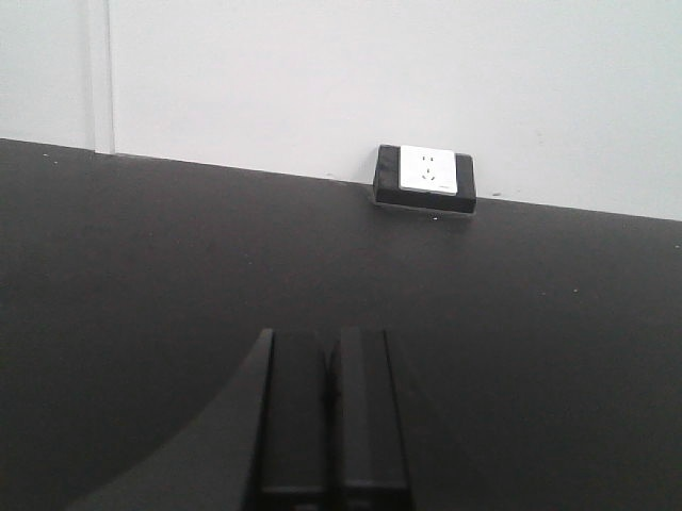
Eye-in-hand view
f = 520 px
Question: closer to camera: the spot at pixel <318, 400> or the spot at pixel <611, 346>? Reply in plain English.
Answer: The spot at pixel <318, 400> is closer.

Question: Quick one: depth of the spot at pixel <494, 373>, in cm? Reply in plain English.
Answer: Depth: 42.7 cm.

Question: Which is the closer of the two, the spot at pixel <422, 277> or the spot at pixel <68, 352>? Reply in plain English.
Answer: The spot at pixel <68, 352> is in front.

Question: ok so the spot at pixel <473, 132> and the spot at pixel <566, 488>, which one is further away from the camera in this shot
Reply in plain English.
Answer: The farther one is the spot at pixel <473, 132>.

